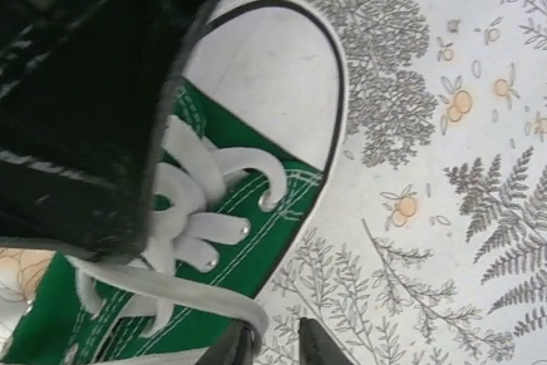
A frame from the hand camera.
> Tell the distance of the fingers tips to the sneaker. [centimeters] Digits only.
5.8
